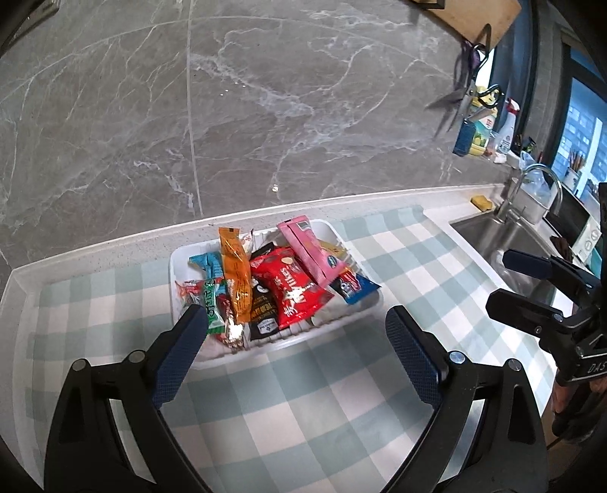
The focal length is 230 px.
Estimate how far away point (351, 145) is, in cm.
37.0
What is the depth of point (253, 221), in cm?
37.7
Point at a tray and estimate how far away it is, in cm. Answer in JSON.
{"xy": [338, 314], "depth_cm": 28.6}
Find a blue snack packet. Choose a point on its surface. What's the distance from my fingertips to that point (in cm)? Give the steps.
Where the fingertips would meet: at (296, 305), depth ≈ 13.1 cm
Blue snack packet: at (353, 286), depth ≈ 30.7 cm
Forward = object depth - fingertip depth = 30.7 - 13.1 = 17.6 cm
Right of the fingertips ≈ 7.7 cm
Down from the fingertips ≈ 2.3 cm
Total distance = √(forward² + right² + down²) = √(17.6² + 7.7² + 2.3²) = 19.3 cm
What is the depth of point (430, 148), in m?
0.45
